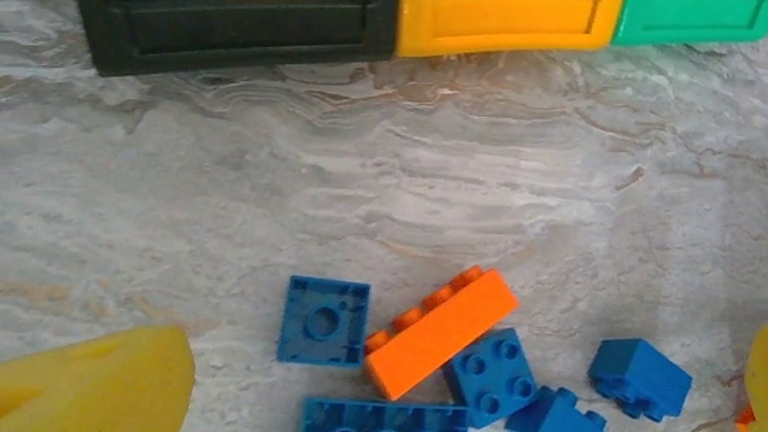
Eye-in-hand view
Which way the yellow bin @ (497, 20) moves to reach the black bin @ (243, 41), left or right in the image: left.
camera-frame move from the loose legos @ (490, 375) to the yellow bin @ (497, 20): 0.01m to the right, 0.16m up and 0.04m forward
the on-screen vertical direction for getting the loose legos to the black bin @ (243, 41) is up
